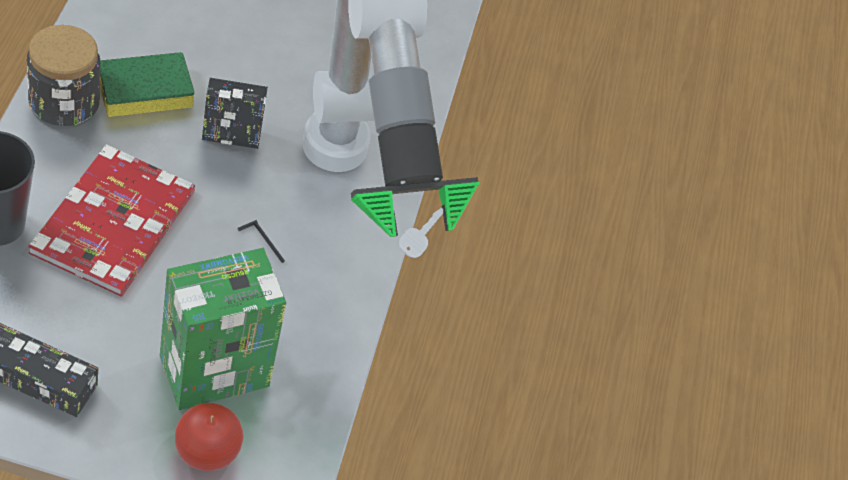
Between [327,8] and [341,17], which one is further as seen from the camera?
[327,8]

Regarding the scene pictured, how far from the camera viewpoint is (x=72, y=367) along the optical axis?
154.5 centimetres

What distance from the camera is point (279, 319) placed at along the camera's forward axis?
150.8cm

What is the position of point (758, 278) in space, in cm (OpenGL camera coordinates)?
(65.6, -7.6, -292.7)

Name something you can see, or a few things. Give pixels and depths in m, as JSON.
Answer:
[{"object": "jar", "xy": [63, 75], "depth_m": 1.702}, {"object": "hex key", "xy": [264, 236], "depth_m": 1.729}]

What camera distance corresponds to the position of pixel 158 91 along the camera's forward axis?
179.6 centimetres

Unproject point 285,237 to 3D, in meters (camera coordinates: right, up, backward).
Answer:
(-0.161, 0.003, -1.739)

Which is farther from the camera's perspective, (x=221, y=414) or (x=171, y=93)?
(x=171, y=93)

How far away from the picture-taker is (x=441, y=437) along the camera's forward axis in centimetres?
258.3

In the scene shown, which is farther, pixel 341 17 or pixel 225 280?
pixel 341 17

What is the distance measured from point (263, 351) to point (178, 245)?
222 mm

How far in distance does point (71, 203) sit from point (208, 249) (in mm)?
163

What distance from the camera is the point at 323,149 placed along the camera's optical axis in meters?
1.784

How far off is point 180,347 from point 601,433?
51.03 inches

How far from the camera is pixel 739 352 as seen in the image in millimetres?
2811

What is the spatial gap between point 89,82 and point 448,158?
1.306 m

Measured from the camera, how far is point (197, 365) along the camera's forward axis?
4.981 feet

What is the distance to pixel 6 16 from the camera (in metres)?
2.965
